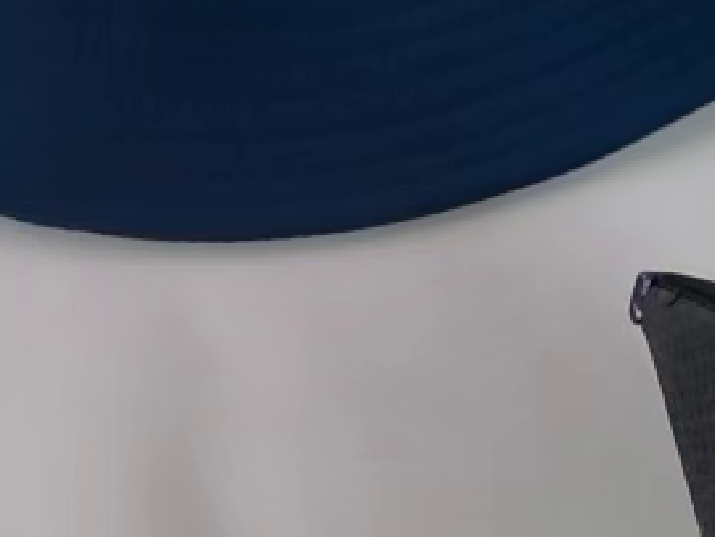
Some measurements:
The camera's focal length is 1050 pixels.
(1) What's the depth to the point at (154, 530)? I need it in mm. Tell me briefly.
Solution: 166 mm or so.
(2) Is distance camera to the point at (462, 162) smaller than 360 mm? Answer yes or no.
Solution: yes
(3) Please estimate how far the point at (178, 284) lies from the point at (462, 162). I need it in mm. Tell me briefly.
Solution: Estimated: 50 mm.
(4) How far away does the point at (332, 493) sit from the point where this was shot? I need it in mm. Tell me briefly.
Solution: Approximately 165 mm.
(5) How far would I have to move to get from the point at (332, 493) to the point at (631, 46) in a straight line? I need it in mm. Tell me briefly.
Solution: Looks like 86 mm.
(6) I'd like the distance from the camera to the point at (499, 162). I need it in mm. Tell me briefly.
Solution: That's 171 mm.
